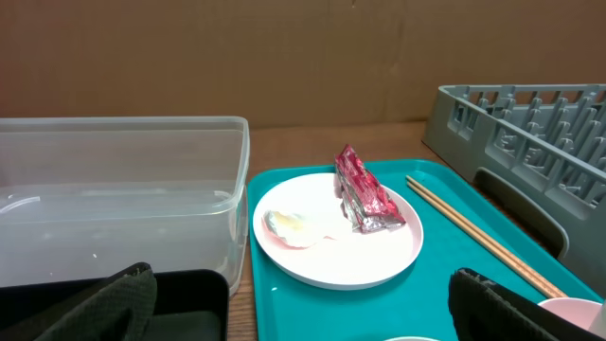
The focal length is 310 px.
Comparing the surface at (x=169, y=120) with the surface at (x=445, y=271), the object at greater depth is the surface at (x=169, y=120).
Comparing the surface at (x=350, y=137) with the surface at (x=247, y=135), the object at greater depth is the surface at (x=350, y=137).
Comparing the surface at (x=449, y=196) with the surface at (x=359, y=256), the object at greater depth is the surface at (x=449, y=196).
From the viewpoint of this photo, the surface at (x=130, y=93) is 53.8 cm away.
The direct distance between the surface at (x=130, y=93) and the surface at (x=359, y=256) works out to 48.0 cm.
